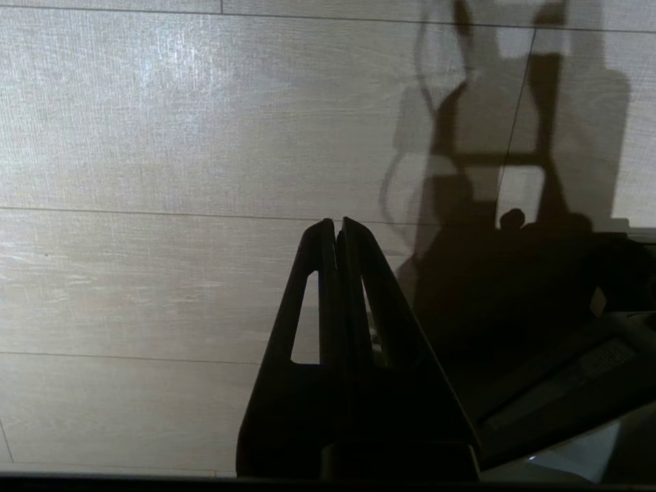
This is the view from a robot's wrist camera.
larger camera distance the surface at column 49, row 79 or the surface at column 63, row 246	surface at column 63, row 246
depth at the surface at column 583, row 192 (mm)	482
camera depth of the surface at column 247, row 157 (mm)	450
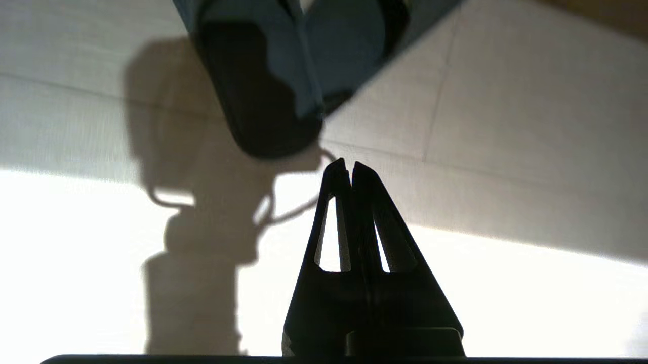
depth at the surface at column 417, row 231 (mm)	331
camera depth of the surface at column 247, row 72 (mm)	262
